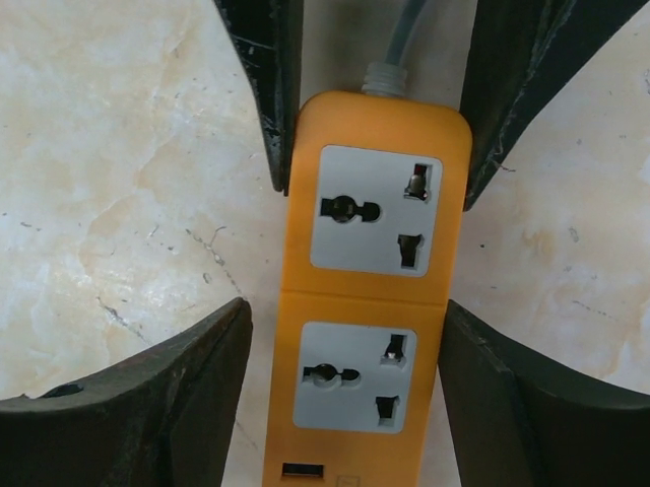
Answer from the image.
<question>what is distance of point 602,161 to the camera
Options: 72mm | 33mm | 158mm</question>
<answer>158mm</answer>
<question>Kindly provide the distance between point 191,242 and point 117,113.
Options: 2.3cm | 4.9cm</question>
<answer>4.9cm</answer>
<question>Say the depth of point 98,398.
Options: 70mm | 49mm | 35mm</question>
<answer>70mm</answer>
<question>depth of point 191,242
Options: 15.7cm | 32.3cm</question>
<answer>15.7cm</answer>
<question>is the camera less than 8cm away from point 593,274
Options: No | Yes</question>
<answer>No</answer>
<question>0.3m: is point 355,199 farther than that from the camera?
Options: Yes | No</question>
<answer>No</answer>
